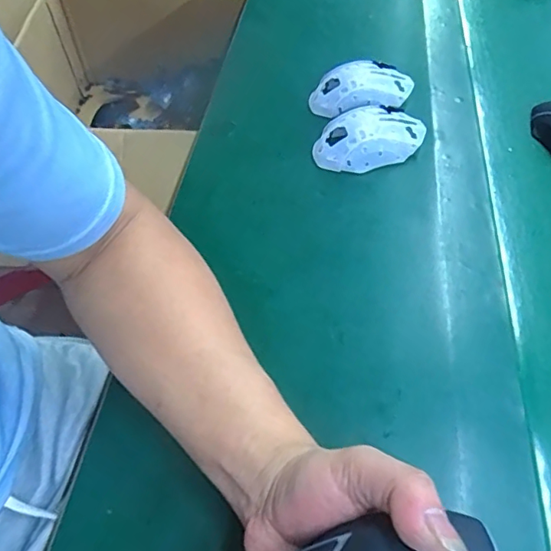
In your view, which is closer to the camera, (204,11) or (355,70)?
(355,70)

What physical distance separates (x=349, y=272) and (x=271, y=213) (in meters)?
0.096

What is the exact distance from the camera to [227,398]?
31.9 cm

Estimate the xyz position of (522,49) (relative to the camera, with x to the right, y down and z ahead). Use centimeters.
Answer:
(32.8, -30.1, 61.5)

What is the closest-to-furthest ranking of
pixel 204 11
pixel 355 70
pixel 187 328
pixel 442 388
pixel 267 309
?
1. pixel 187 328
2. pixel 442 388
3. pixel 267 309
4. pixel 355 70
5. pixel 204 11

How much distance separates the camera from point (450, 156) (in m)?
0.487

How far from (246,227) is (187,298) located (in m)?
0.133

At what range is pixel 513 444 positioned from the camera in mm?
348

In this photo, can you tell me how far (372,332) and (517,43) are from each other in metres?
0.490

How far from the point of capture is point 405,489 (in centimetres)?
21.9

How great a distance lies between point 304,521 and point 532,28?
0.686m

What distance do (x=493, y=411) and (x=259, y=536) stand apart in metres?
0.188

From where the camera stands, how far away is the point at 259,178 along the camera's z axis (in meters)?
0.498

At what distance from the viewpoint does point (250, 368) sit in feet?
1.096

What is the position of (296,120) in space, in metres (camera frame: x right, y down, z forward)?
(0.024, -0.169, 0.541)

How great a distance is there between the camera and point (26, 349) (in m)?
0.469

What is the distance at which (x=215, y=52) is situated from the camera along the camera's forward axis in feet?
2.978

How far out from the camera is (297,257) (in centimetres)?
44.3

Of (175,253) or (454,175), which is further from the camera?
(454,175)

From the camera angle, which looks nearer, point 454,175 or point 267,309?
point 267,309

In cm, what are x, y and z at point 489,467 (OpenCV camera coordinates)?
(14.4, 12.8, 34.0)

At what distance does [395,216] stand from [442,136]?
0.123 metres

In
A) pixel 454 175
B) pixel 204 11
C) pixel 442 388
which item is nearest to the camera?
pixel 442 388
